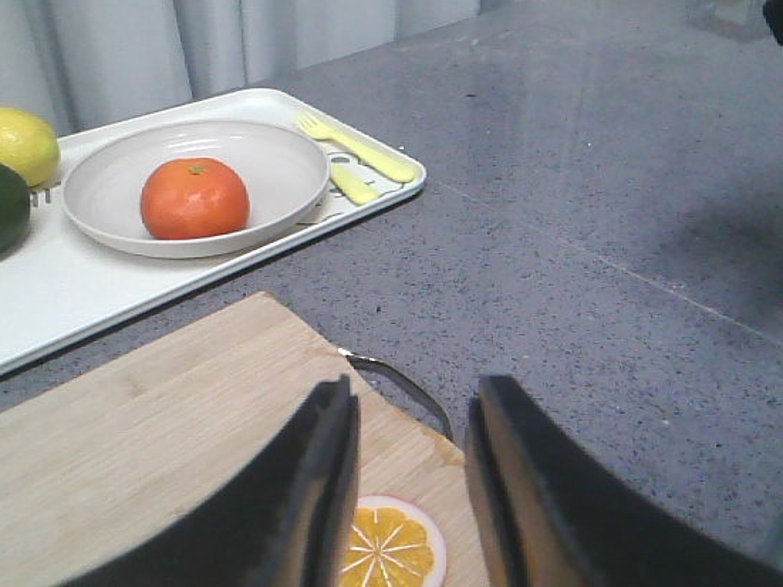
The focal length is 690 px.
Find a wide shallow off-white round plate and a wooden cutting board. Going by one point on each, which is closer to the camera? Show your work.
Wide shallow off-white round plate: at (284, 169), depth ≈ 59.7 cm
Wooden cutting board: at (76, 475), depth ≈ 32.5 cm
Compare the depths: 32.5 < 59.7
Closer to the camera: wooden cutting board
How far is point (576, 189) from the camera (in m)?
0.586
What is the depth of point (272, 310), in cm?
42.4
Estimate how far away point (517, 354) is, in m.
0.417
